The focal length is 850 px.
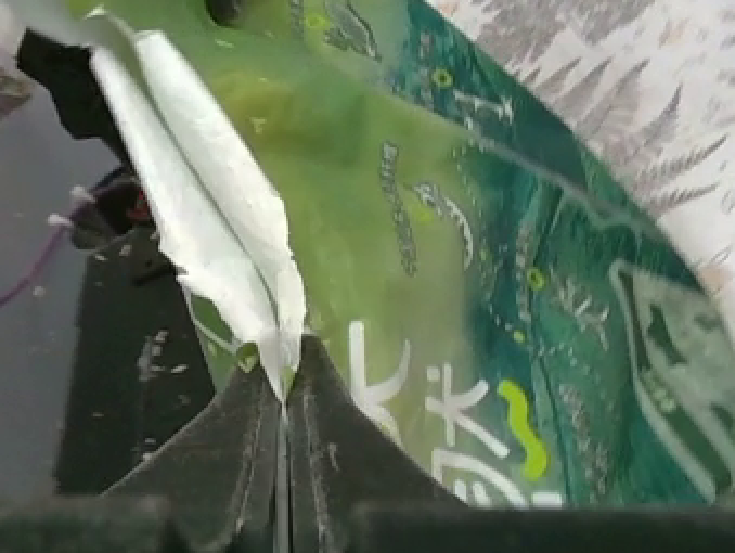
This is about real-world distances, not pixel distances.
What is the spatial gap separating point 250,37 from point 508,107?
0.085 m

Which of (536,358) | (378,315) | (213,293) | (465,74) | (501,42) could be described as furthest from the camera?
(501,42)

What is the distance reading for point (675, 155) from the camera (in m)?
0.380

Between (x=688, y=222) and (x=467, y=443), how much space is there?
22.7 cm

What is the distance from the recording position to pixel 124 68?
0.485 feet

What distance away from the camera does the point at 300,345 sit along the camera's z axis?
13.2 centimetres

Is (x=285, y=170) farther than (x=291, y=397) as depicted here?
Yes

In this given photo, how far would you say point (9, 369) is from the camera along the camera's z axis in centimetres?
51.8

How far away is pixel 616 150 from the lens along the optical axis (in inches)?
15.69

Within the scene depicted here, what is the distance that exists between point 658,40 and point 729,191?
11.4cm

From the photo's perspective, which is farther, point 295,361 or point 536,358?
point 536,358

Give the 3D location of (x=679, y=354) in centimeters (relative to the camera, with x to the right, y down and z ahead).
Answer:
(8.1, 2.0, 23.1)

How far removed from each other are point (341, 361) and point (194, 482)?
0.069 m

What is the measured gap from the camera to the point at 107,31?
14.8 cm

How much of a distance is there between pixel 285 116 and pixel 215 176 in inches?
1.21

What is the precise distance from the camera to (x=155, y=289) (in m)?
0.499

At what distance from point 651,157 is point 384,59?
0.191 meters

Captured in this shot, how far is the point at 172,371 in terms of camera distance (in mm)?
446

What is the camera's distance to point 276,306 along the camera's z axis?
0.135 metres

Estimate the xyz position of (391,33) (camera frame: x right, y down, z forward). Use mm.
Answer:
(7, -70, 243)

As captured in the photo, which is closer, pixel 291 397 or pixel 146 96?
pixel 291 397

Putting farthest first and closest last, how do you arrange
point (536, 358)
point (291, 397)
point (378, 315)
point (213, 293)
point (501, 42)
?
point (501, 42) → point (536, 358) → point (378, 315) → point (213, 293) → point (291, 397)

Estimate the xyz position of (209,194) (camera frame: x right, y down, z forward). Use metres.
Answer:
(-0.027, -0.014, 0.145)
